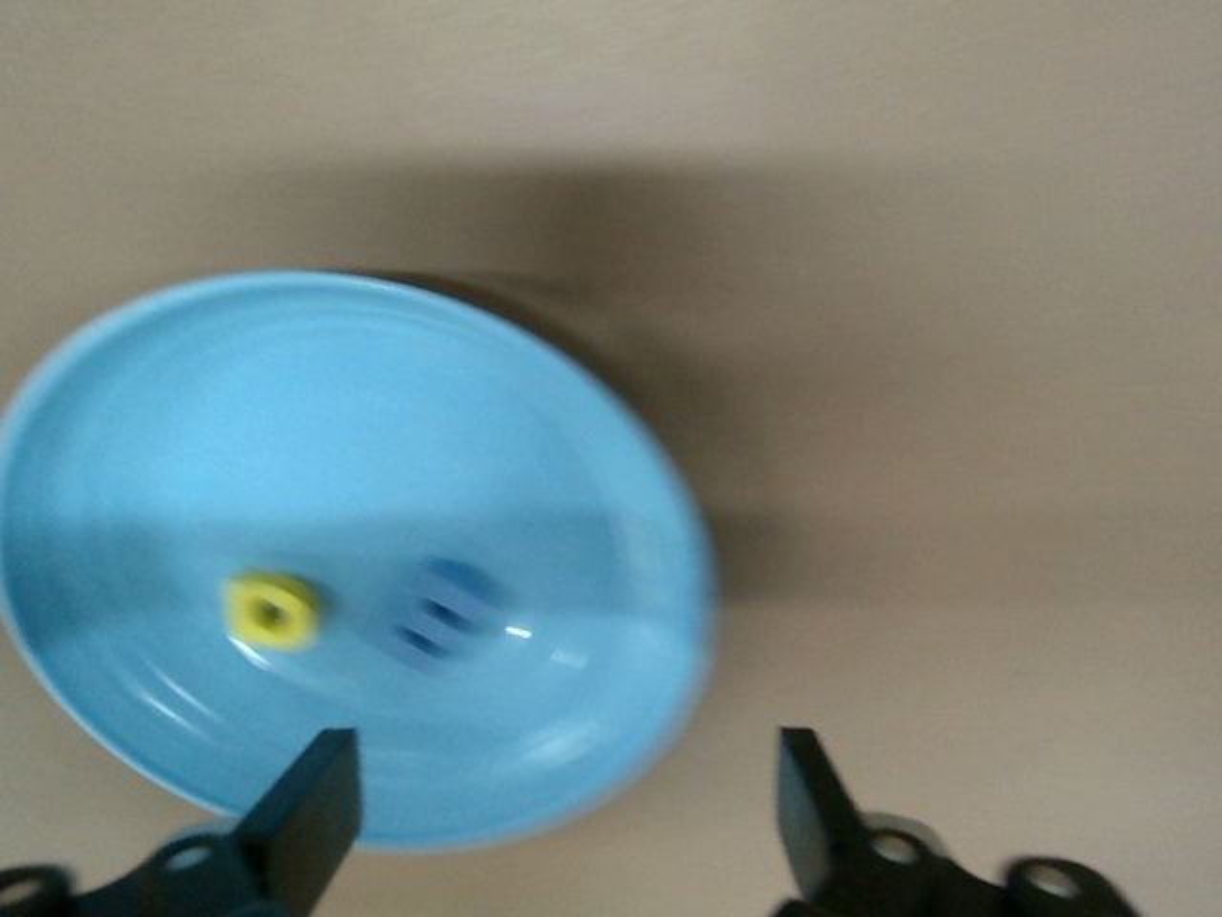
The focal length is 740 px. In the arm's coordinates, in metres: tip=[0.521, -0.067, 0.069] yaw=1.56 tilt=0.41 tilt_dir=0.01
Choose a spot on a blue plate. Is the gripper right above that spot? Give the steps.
Blue plate: pixel (358, 438)
Spot straight below the gripper: (579, 558)
Error right in the picture: about -0.061 m
Error up in the picture: about 0.041 m
Picture right, in the arm's axes = (cos(yaw), sin(yaw)) = (cos(1.56), sin(1.56)) = (0.011, 1.000)
Picture up, in the arm's axes = (-sin(yaw), cos(yaw)) = (-1.000, 0.011)
Move = error right * picture right + error up * picture up = -0.061 * (0.011, 1.000) + 0.041 * (-1.000, 0.011) = (-0.042, -0.061) m
Target = tip + move = (0.521, -0.067) + (-0.042, -0.061) = (0.479, -0.128) m
Length of the move = sqrt((-0.042)^2 + (-0.061)^2) = 0.074 m
Lined up (within 0.02 m)? 0.074 >= 0.02, so no
